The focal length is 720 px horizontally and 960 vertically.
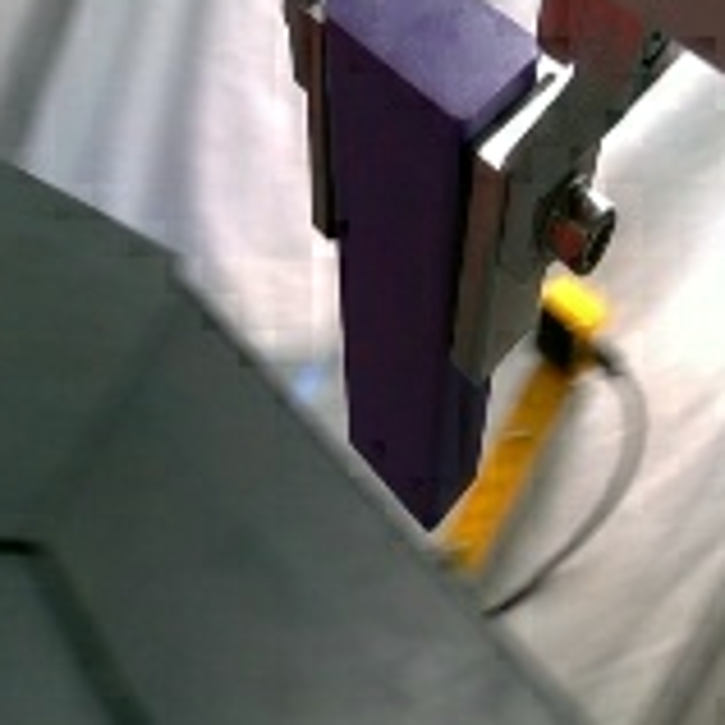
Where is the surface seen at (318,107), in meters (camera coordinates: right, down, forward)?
(-0.008, -0.036, 0.136)

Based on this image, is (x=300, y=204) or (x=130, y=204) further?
(x=130, y=204)

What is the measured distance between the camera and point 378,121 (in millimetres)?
128

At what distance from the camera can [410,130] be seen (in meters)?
0.122

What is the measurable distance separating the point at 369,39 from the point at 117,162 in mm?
787

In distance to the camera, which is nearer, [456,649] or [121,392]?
[456,649]

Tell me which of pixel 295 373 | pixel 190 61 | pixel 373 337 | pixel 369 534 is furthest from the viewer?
pixel 190 61

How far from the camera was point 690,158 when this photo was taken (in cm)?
56.8

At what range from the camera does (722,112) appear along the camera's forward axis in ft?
1.856

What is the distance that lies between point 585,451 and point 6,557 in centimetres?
42.9

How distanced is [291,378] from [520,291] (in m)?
0.548

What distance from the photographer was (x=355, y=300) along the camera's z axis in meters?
0.161

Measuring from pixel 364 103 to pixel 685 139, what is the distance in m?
0.522

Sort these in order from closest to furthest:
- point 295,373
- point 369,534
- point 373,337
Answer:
point 373,337, point 369,534, point 295,373

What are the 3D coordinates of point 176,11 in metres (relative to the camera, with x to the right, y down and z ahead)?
(-0.213, -0.303, 0.841)

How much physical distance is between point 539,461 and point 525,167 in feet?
1.611

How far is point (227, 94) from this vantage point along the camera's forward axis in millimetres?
781

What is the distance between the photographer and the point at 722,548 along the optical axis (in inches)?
19.81

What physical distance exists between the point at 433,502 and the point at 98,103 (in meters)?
0.820

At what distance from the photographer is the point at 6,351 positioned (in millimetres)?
499

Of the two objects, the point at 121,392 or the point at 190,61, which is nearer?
the point at 121,392

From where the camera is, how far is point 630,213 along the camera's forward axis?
581 millimetres

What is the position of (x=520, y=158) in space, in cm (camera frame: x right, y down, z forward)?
(2.4, -2.3, 10.9)
